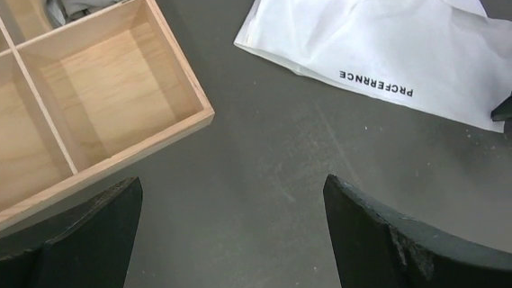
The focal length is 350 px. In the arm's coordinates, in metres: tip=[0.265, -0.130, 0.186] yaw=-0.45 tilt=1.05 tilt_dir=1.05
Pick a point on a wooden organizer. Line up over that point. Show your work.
Wooden organizer: pixel (65, 104)
Going straight down, the gripper lands at: (210, 195)
Gap right in the picture ≈ -0.130 m
Gap up in the picture ≈ 0.078 m
Picture right, in the arm's axes = (cos(yaw), sin(yaw)) = (cos(-0.45), sin(-0.45)) = (0.900, -0.435)
Picture up, in the arm's axes = (-sin(yaw), cos(yaw)) = (0.435, 0.900)
Move = gap right · picture right + gap up · picture up = -0.130 · (0.900, -0.435) + 0.078 · (0.435, 0.900) = (-0.083, 0.127) m
New position = tip + move = (0.265, -0.130) + (-0.083, 0.127) = (0.182, -0.003) m
Length of the move = √((-0.083)² + 0.127²) = 0.152 m
Lined up to begin with (within 0.02 m)? 0.152 ≥ 0.02, so no
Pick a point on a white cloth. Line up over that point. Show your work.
White cloth: pixel (387, 23)
Going straight down, the gripper lands at: (210, 195)
Gap right in the picture ≈ 0.180 m
Gap up in the picture ≈ 0.175 m
Picture right, in the arm's axes = (cos(yaw), sin(yaw)) = (cos(-0.45), sin(-0.45)) = (0.900, -0.435)
Picture up, in the arm's axes = (-sin(yaw), cos(yaw)) = (0.435, 0.900)
Move = gap right · picture right + gap up · picture up = 0.180 · (0.900, -0.435) + 0.175 · (0.435, 0.900) = (0.238, 0.079) m
New position = tip + move = (0.265, -0.130) + (0.238, 0.079) = (0.503, -0.051) m
Length of the move = √(0.238² + 0.079²) = 0.251 m
Lined up to begin with (within 0.02 m)? 0.251 ≥ 0.02, so no
